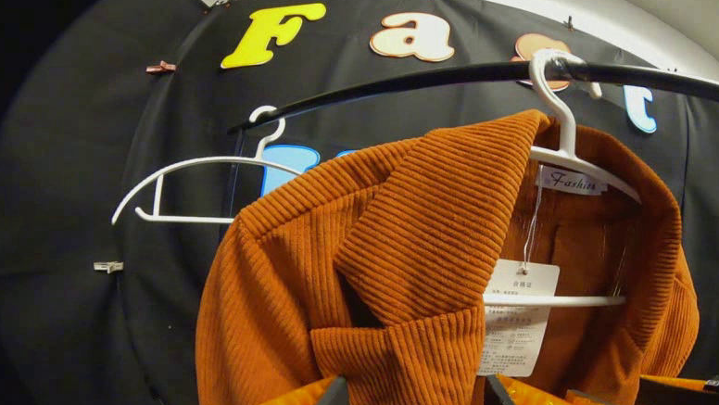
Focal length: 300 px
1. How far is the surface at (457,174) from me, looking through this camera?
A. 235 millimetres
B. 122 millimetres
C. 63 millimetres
B. 122 millimetres
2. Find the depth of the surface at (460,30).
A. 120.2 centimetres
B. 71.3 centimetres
B. 71.3 centimetres
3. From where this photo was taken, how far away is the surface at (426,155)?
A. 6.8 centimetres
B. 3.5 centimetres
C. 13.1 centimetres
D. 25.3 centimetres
C. 13.1 centimetres
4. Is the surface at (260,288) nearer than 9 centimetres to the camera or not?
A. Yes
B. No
B. No
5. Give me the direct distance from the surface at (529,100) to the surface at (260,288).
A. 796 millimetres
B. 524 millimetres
A. 796 millimetres
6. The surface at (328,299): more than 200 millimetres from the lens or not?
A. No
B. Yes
A. No
